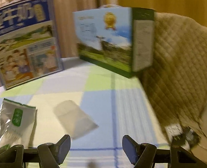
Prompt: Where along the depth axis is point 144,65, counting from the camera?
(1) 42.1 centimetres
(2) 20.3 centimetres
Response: (1)

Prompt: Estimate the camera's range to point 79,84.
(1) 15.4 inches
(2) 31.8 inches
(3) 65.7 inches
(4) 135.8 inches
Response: (1)

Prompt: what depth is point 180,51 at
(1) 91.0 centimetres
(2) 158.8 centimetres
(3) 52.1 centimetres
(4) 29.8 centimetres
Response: (3)

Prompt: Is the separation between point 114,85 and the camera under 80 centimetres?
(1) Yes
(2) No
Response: (1)

